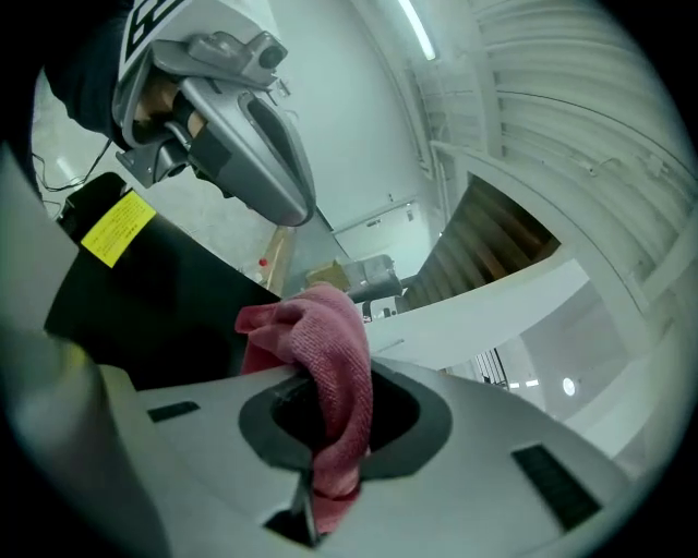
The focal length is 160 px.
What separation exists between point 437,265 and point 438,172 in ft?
4.90

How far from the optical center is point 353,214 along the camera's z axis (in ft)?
11.17

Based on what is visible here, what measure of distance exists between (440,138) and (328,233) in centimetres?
277.2

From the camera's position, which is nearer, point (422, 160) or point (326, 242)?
point (422, 160)

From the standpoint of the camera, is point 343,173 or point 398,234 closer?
point 343,173

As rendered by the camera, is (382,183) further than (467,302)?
Yes

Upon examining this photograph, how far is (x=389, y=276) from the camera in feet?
7.29

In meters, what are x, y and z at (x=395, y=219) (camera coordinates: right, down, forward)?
(1.109, -1.272, 3.518)

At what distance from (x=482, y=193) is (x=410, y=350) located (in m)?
1.95

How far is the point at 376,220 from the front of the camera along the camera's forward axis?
3.51 metres

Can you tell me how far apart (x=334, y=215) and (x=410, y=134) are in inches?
83.77

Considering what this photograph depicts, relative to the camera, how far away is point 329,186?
9.580 feet

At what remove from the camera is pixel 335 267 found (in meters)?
2.01

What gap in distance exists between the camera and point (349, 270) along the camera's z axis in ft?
8.33

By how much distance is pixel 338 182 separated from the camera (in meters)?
2.87

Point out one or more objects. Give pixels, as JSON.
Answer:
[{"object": "mini fridge", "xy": [165, 317]}]

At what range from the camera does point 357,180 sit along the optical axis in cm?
284.3

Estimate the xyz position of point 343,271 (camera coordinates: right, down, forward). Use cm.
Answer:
(-4.0, -4.9, 203.3)
